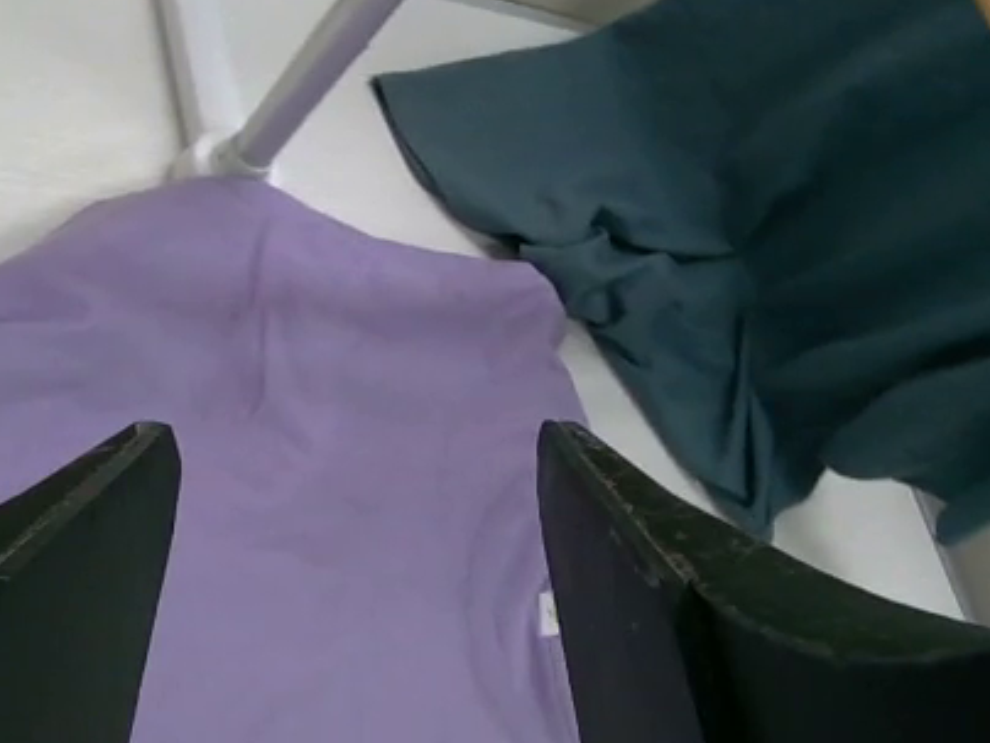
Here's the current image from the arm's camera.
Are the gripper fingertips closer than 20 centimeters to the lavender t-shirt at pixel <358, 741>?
nope
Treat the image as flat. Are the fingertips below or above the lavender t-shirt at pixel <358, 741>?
above
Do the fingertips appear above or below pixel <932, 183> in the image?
below
